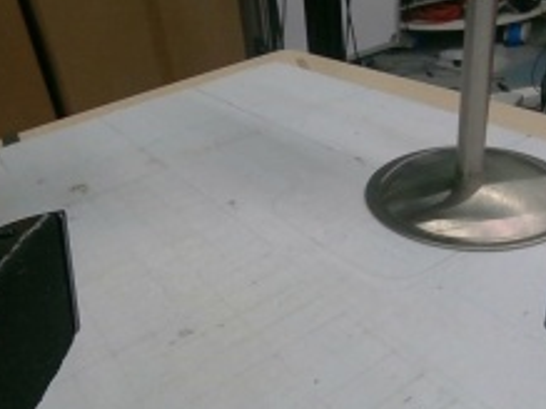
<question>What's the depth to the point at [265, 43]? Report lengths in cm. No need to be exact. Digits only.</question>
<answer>207</answer>
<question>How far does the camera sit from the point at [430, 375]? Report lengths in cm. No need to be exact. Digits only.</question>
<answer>26</answer>
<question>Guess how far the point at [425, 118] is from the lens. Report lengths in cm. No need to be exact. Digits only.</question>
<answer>53</answer>
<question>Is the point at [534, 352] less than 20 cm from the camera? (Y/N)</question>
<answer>N</answer>
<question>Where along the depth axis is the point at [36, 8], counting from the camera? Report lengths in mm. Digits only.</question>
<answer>1710</answer>
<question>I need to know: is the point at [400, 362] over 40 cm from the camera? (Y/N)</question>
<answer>N</answer>
